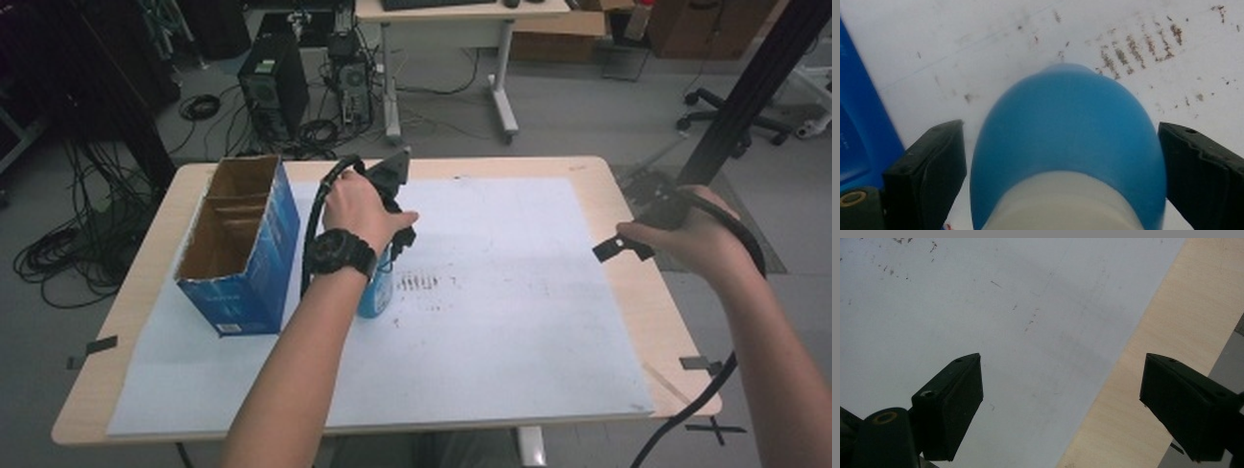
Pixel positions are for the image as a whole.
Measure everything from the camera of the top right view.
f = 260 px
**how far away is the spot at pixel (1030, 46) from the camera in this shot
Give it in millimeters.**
About 218 mm.

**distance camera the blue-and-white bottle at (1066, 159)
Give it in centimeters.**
About 7.0 cm.

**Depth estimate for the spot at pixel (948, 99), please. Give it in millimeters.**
About 232 mm.

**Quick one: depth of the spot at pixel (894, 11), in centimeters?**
About 22.3 cm.

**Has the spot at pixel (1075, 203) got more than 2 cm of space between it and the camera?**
Yes.

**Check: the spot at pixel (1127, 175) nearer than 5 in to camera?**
Yes.

